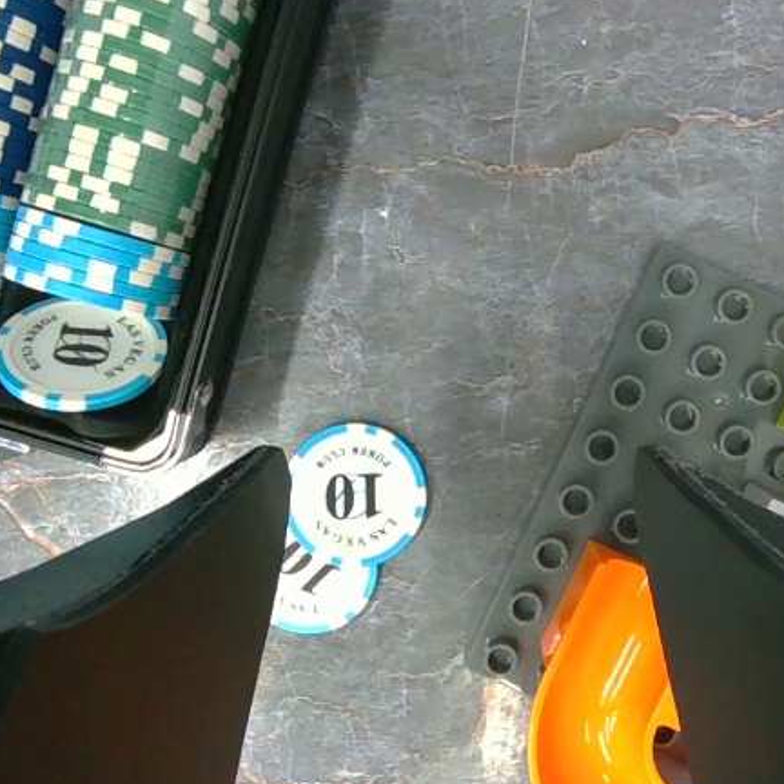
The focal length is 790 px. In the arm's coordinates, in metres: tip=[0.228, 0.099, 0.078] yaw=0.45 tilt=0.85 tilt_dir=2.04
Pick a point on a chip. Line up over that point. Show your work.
Chip: pixel (356, 469)
Spot straight below the gripper: (470, 422)
Offset right in the image ≈ -0.031 m
Offset up in the image ≈ -0.012 m
Image right, in the arm's axes = (cos(yaw), sin(yaw)) = (cos(0.45), sin(0.45)) = (0.900, 0.435)
Image up, in the arm's axes = (-sin(yaw), cos(yaw)) = (-0.435, 0.900)
Move = offset right × image right + offset up × image up = -0.031 × (0.900, 0.435) + (-0.012) × (-0.435, 0.900) = (-0.023, -0.024) m
New position = tip + move = (0.228, 0.099) + (-0.023, -0.024) = (0.205, 0.075) m
Distance to move = √((-0.023)² + (-0.024)²) = 0.033 m
Lined up to begin with (within 0.02 m)? 0.033 ≥ 0.02, so no
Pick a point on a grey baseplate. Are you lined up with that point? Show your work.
Grey baseplate: pixel (710, 342)
Spot straight below the gripper: (470, 422)
Offset right in the image ≈ 0.063 m
Offset up in the image ≈ 0.023 m
Image right, in the arm's axes = (cos(yaw), sin(yaw)) = (cos(0.45), sin(0.45)) = (0.900, 0.435)
Image up, in the arm's axes = (-sin(yaw), cos(yaw)) = (-0.435, 0.900)
Move = offset right × image right + offset up × image up = 0.063 × (0.900, 0.435) + 0.023 × (-0.435, 0.900) = (0.047, 0.048) m
New position = tip + move = (0.228, 0.099) + (0.047, 0.048) = (0.275, 0.147) m
Distance to move = √(0.047² + 0.048²) = 0.067 m
Lined up (within 0.02 m)? 0.067 ≥ 0.02, so no
